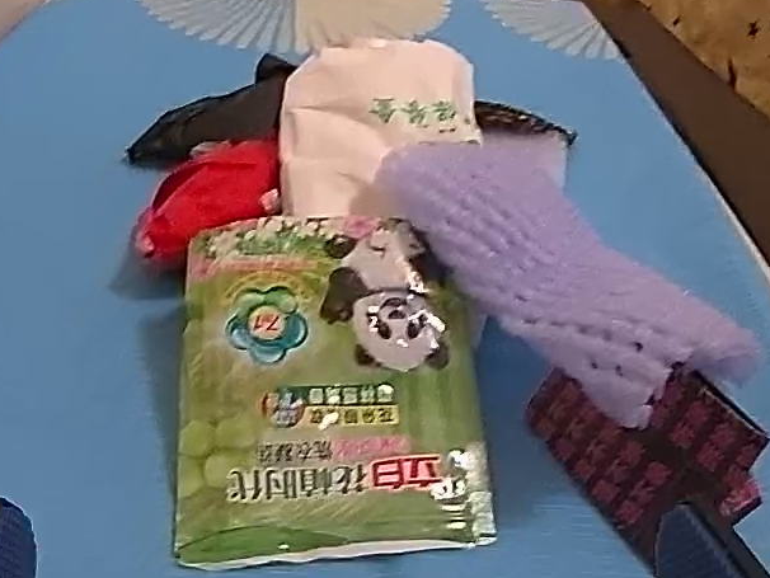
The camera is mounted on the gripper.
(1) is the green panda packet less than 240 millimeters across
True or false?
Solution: True.
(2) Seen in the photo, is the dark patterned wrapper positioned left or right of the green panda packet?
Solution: Right.
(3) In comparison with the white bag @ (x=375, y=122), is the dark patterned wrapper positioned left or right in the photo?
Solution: Right.
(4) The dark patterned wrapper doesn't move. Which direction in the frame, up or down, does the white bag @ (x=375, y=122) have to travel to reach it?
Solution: Down.
